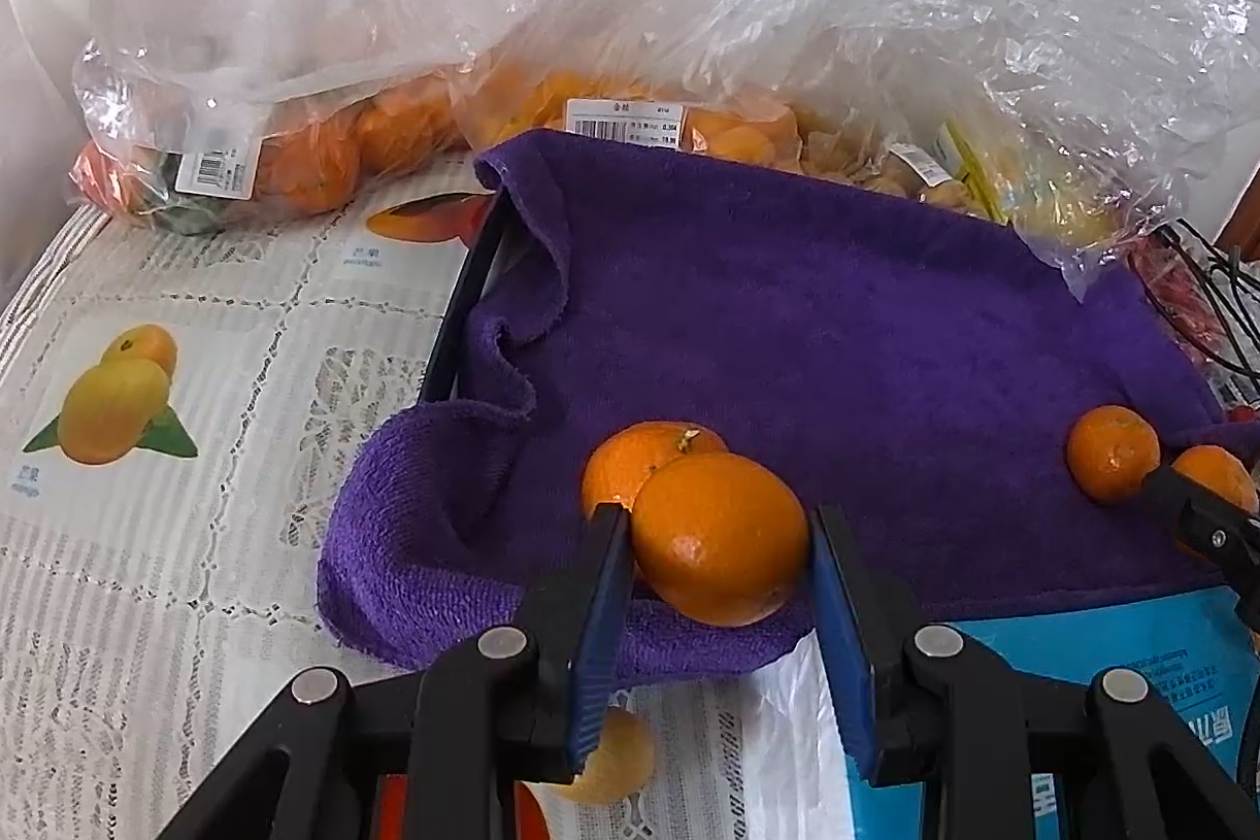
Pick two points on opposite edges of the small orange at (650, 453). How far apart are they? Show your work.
True size ≈ 3.5 cm
Endpoints: (581, 495), (698, 425)
Apparent size = √((698 − 581)² + (495 − 425)²) = 136 px
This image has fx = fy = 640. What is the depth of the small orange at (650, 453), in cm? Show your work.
Depth = focal length × true size / apparent size = 640 × 3.5 / 136 = 16.5 cm
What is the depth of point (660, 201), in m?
0.273
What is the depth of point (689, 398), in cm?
21.8
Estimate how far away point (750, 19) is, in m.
0.236
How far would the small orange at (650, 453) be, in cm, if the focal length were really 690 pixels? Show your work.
Depth = focal length × true size / apparent size = 690 × 3.5 / 136 = 17.8 cm
